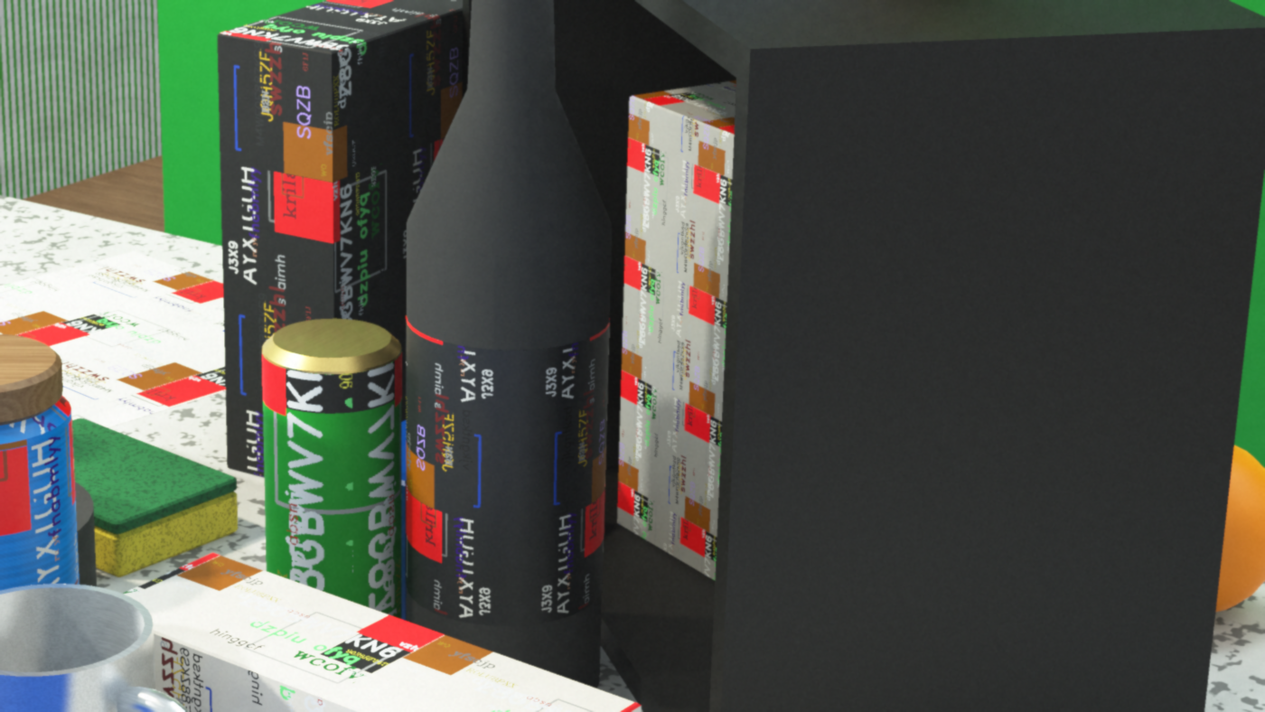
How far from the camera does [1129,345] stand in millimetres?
955

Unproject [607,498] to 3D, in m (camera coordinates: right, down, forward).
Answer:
(-0.011, 0.063, 1.221)

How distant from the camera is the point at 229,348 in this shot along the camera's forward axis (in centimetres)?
125.1

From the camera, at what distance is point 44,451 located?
0.966 metres

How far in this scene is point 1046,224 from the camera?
93.0 cm

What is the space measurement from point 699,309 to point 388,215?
0.192 meters

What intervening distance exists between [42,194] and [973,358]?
153.93 inches

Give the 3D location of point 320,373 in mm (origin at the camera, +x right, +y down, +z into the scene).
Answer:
(-116, 7, 1025)

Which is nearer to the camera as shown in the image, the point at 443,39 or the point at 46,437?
the point at 46,437

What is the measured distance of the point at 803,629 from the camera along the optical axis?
95.6cm

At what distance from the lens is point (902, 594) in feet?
3.159

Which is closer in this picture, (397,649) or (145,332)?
(397,649)

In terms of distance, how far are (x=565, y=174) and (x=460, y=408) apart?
94 millimetres

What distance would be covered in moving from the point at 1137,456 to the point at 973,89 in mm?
155

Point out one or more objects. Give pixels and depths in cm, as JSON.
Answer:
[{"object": "can", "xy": [334, 460], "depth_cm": 103.7}]

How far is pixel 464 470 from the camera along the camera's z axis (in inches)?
39.86

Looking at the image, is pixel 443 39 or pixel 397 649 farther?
pixel 443 39

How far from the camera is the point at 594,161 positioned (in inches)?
50.90
